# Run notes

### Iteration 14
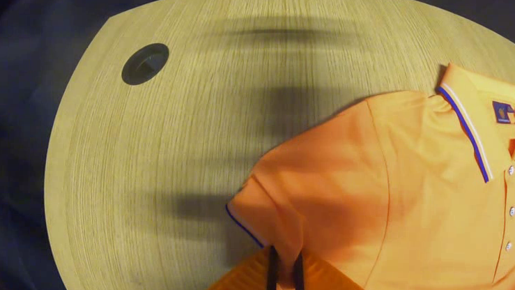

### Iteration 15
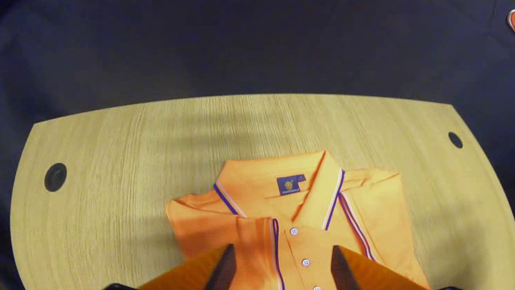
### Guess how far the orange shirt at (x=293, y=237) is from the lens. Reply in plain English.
24.7 centimeters.

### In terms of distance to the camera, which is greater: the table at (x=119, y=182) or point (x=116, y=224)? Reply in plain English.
That's the table at (x=119, y=182).

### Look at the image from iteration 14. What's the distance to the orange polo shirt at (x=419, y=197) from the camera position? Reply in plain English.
12.7 centimeters, roughly.

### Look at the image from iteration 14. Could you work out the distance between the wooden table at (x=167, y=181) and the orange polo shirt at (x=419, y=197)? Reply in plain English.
I get 19.0 centimeters.

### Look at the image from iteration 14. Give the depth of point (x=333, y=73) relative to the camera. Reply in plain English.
About 16.4 centimeters.

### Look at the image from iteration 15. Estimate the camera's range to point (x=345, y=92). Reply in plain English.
It's roughly 39.5 centimeters from the lens.

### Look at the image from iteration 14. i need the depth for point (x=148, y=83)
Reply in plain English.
Looks like 18.5 centimeters.

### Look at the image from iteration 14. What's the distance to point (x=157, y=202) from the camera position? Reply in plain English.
It's 15.5 centimeters away.

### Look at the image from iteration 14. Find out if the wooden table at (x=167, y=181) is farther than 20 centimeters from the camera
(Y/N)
N

